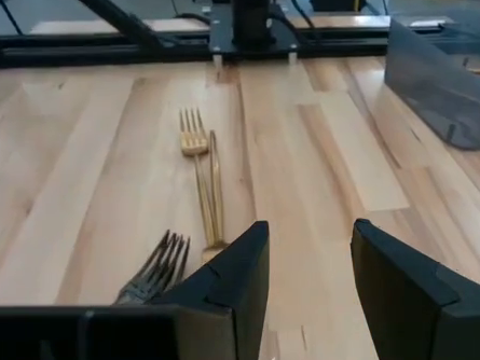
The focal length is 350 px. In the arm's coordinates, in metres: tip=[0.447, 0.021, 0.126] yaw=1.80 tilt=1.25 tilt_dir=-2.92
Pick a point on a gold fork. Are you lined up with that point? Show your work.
Gold fork: at (197, 171)
Where the gripper would land if lowered straight down: below the picture
Error right in the picture ≈ -0.087 m
Error up in the picture ≈ 0.178 m
Picture right, in the arm's axes = (cos(yaw), sin(yaw)) = (cos(1.80), sin(1.80)) = (-0.227, 0.974)
Picture up, in the arm's axes = (-sin(yaw), cos(yaw)) = (-0.974, -0.227)
Move = error right × picture right + error up × picture up = -0.087 × (-0.227, 0.974) + 0.178 × (-0.974, -0.227) = (-0.154, -0.125) m
Target = tip + move = (0.447, 0.021) + (-0.154, -0.125) = (0.293, -0.104) m
Distance to move = √((-0.154)² + (-0.125)²) = 0.198 m
Lined up (within 0.02 m)? 0.198 ≥ 0.02, so no
